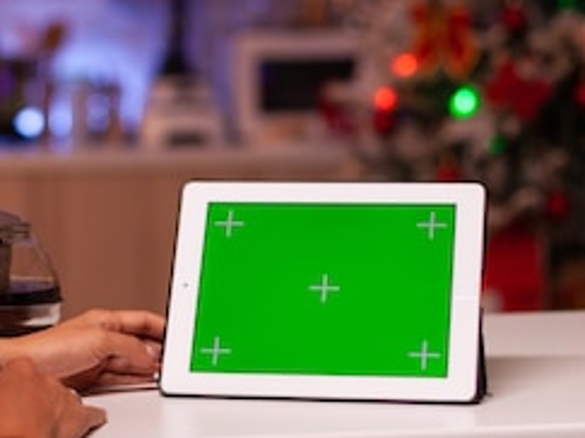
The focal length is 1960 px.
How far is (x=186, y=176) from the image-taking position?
201 inches

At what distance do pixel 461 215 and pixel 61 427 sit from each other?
0.41 m

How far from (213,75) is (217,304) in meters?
4.00

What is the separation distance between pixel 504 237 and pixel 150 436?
3.06 meters

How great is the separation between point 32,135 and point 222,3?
72 cm

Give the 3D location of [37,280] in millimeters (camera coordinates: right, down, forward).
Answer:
(-239, 58, 1830)

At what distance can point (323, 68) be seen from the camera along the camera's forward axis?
548 centimetres

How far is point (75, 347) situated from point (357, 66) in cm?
388

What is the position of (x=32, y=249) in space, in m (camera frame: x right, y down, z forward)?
(-0.24, 0.03, 1.83)

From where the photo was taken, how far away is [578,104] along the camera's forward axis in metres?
4.37

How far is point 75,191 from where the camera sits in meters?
5.00

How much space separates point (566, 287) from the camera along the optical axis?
180 inches

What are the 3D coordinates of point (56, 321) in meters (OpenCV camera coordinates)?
(-0.22, 0.10, 1.82)

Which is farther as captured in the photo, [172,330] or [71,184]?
[71,184]

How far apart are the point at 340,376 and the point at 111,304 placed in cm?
354

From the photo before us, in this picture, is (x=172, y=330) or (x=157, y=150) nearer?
(x=172, y=330)

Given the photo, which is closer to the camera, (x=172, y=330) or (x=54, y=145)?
(x=172, y=330)

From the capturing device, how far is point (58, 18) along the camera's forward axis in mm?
5531

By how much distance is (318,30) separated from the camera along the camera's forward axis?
18.3 feet

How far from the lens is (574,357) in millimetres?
1808

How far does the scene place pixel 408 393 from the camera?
1585mm
